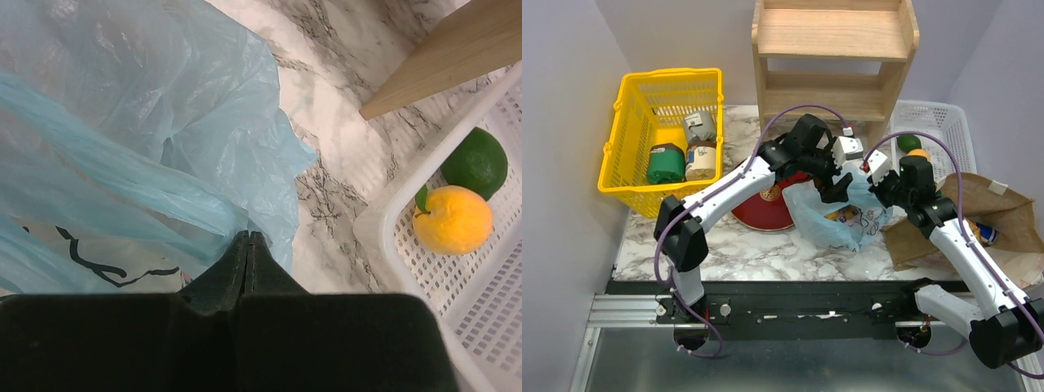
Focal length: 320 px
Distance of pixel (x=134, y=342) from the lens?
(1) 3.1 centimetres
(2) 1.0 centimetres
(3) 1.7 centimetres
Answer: (1) 3.1 centimetres
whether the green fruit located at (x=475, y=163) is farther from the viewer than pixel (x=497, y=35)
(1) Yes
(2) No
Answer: (1) Yes
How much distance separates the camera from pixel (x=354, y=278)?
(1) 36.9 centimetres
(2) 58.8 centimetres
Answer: (1) 36.9 centimetres
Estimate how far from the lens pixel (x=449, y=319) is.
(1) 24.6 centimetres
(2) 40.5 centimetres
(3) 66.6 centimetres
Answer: (2) 40.5 centimetres
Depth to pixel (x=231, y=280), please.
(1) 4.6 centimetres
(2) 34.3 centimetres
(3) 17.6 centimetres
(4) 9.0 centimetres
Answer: (4) 9.0 centimetres
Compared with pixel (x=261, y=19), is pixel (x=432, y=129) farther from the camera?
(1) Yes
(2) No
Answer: (1) Yes
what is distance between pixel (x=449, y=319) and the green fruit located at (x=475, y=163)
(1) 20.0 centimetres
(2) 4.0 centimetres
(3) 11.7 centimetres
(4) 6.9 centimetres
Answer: (1) 20.0 centimetres
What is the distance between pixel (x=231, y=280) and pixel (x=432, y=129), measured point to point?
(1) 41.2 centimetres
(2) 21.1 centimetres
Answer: (1) 41.2 centimetres
